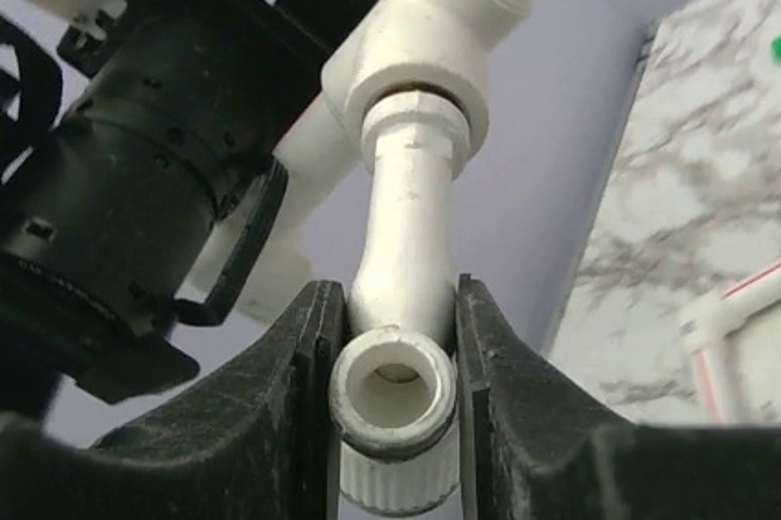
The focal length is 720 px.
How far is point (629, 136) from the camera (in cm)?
79.9
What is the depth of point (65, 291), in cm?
18.0
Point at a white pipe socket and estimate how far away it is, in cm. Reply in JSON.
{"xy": [392, 390], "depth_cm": 12.0}
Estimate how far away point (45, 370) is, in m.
0.196
